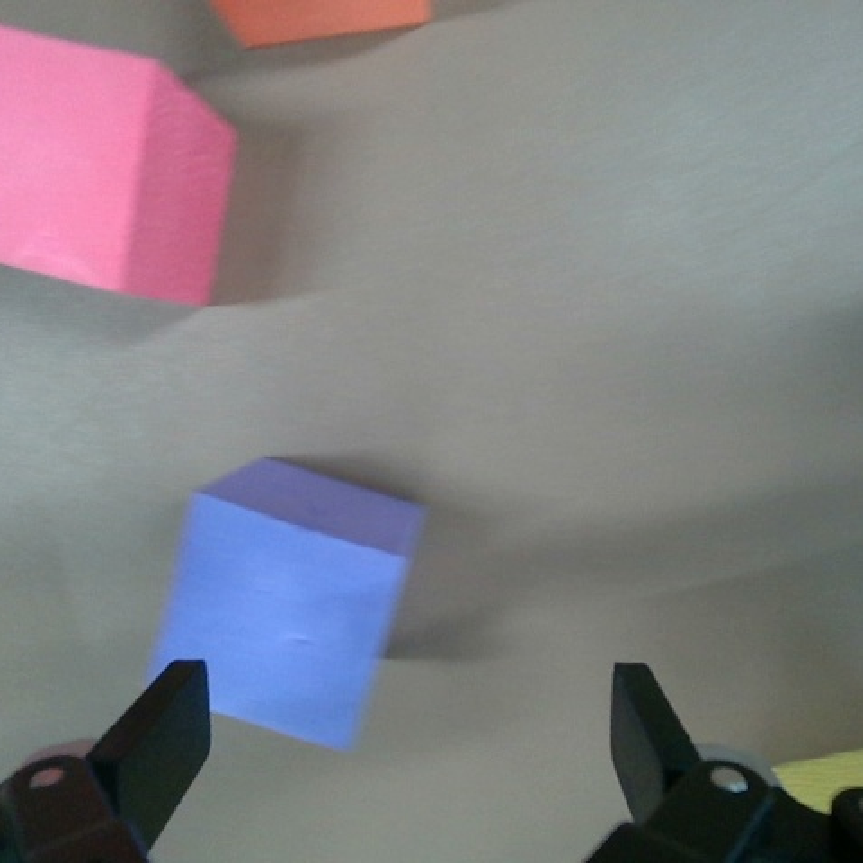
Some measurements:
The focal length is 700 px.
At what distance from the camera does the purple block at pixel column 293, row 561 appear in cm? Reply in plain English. Roughly 18.7 cm.
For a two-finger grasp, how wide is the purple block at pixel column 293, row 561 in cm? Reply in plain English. 6.0 cm, roughly.
